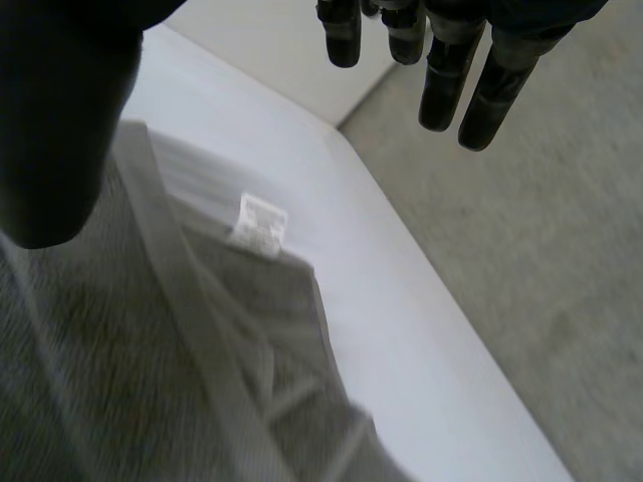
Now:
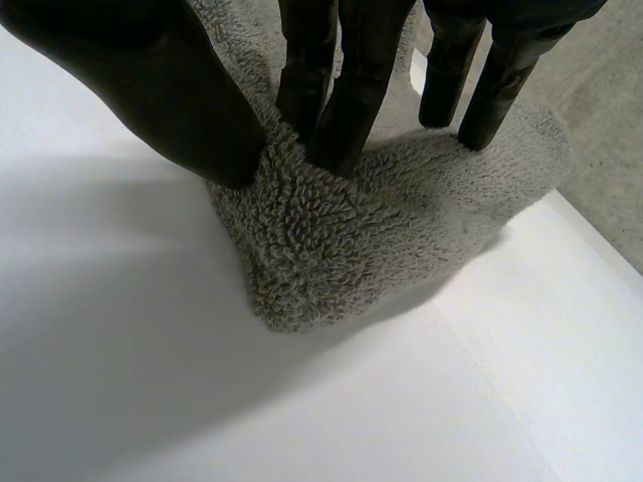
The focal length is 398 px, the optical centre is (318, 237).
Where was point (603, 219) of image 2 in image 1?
[580, 466]
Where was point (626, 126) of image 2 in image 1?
[606, 369]
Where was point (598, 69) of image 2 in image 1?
[579, 301]
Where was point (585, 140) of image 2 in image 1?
[563, 370]
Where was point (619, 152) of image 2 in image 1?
[598, 395]
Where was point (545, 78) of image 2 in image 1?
[526, 294]
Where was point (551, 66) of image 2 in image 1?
[533, 283]
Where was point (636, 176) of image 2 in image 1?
[616, 428]
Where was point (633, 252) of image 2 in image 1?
out of view
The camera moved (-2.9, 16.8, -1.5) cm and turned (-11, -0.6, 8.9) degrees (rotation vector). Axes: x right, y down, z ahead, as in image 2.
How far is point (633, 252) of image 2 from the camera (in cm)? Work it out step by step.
Same point in image 1: out of view, so can't triangulate
Depth by eye ≈ 55.0 cm
